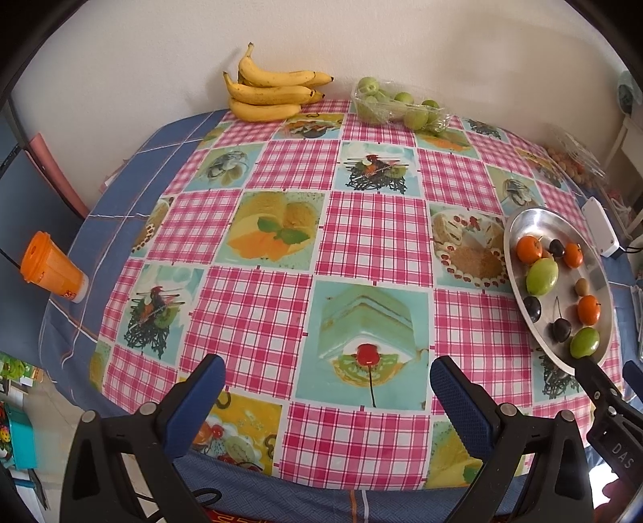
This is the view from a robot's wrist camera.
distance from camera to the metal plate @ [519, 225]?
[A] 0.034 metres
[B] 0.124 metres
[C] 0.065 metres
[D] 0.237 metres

D

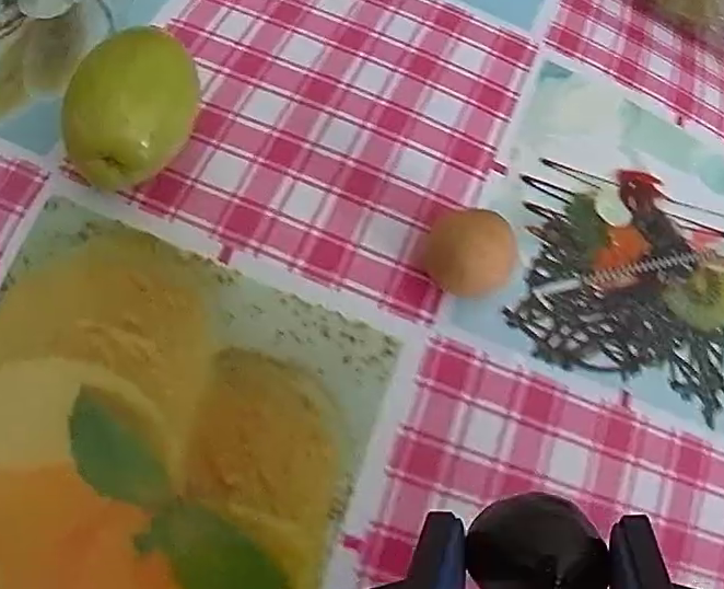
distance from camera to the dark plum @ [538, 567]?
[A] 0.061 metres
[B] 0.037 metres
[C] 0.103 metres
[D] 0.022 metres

C

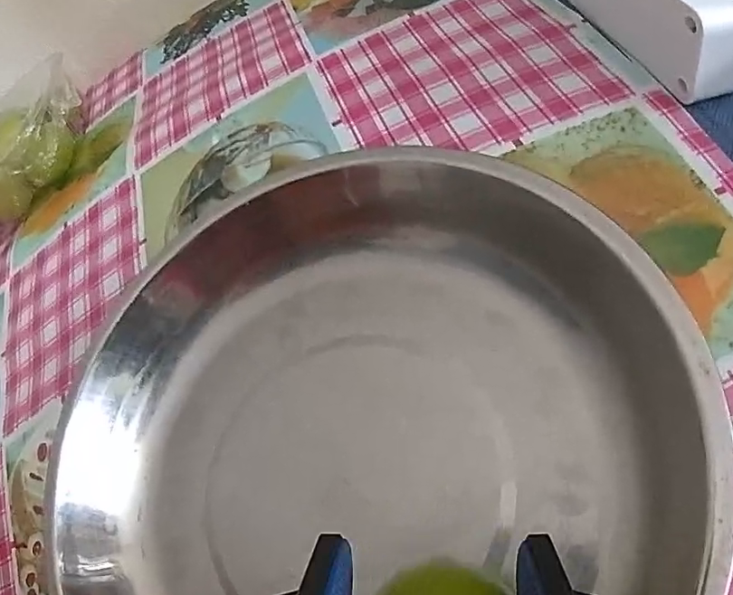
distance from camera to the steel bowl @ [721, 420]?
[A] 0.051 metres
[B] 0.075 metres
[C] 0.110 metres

C

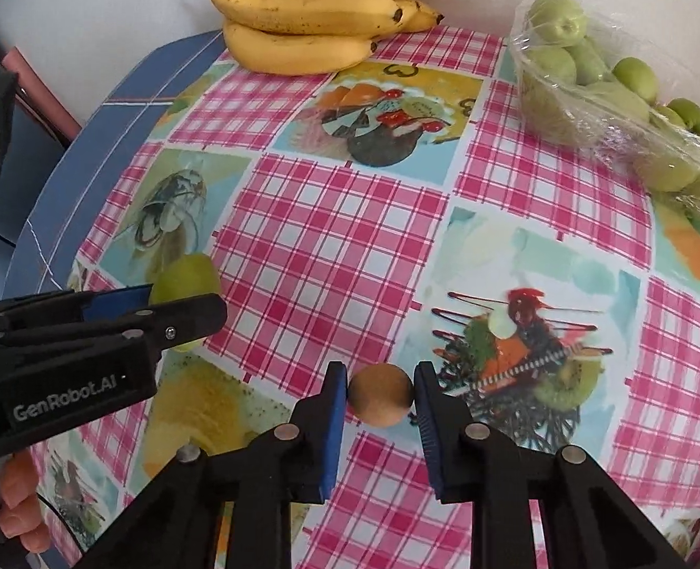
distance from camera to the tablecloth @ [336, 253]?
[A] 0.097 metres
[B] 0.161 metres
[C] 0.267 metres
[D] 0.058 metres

B

